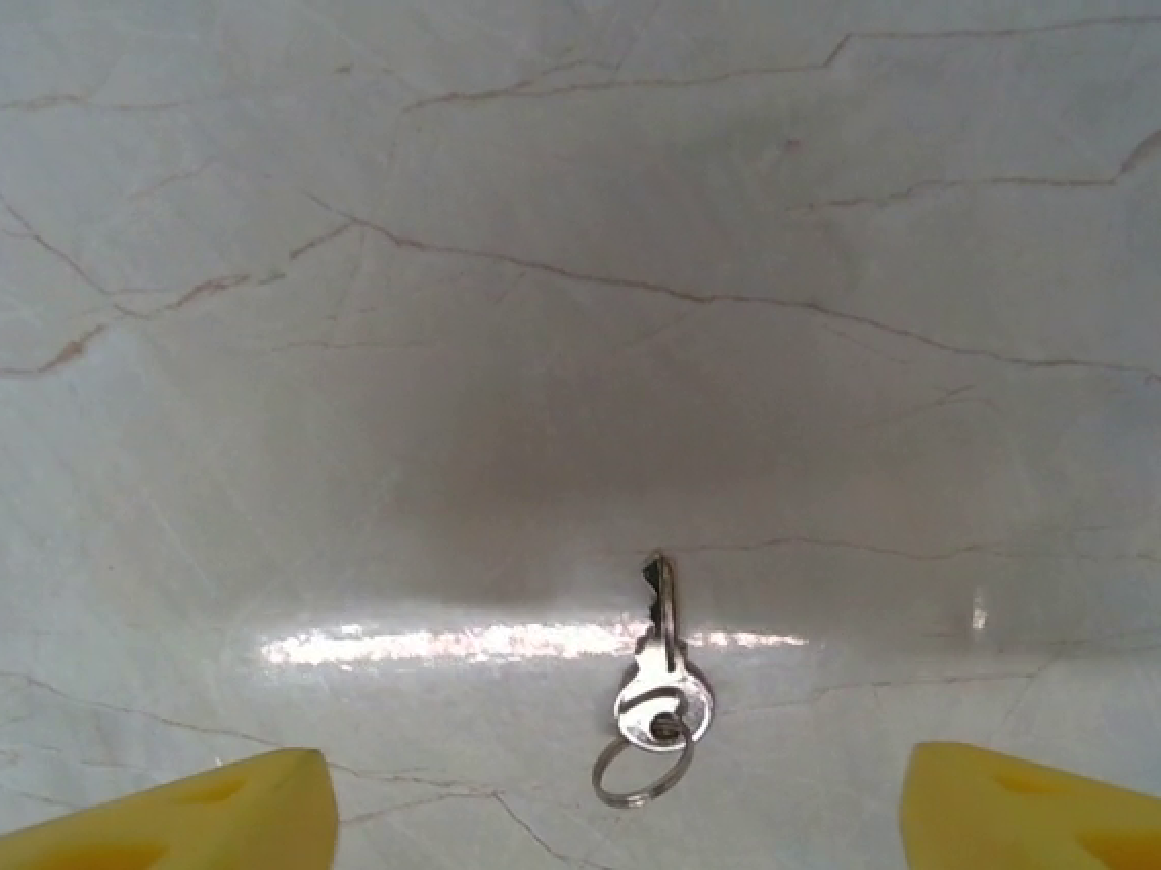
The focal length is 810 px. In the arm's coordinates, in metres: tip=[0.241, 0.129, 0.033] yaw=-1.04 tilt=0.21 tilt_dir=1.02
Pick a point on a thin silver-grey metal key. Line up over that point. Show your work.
Thin silver-grey metal key: at (664, 654)
Going straight down, the gripper lands at: (631, 680)
Gap right in the picture ≈ 0.004 m
Gap up in the picture ≈ 0.005 m
Picture right, in the arm's axes = (cos(yaw), sin(yaw)) = (cos(-1.04), sin(-1.04)) = (0.506, -0.862)
Picture up, in the arm's axes = (-sin(yaw), cos(yaw)) = (0.862, 0.506)
Move = gap right × picture right + gap up × picture up = 0.004 × (0.506, -0.862) + 0.005 × (0.862, 0.506) = (0.006, -0.001) m
Target = tip + move = (0.241, 0.129) + (0.006, -0.001) = (0.247, 0.128) m
Distance to move = √(0.006² + (-0.001)²) = 0.006 m
Lined up to begin with (within 0.02 m)? 0.006 < 0.02, so yes
